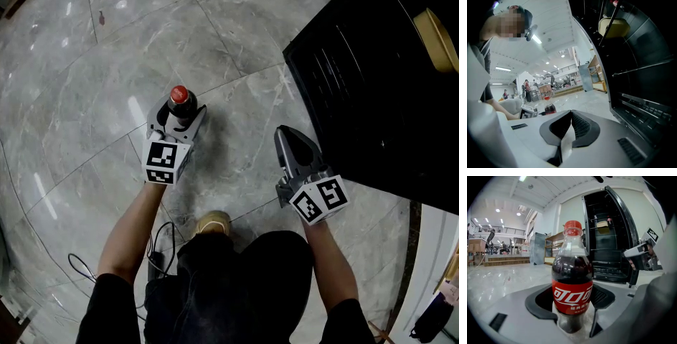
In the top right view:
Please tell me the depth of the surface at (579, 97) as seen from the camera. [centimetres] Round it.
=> Roughly 108 centimetres
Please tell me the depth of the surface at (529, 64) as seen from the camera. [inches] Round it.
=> Roughly 117 inches
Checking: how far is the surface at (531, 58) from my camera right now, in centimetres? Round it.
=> Roughly 260 centimetres
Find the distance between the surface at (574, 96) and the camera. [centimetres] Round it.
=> Roughly 131 centimetres
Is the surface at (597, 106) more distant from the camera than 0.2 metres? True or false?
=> True
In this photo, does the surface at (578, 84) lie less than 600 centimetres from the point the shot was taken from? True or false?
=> True
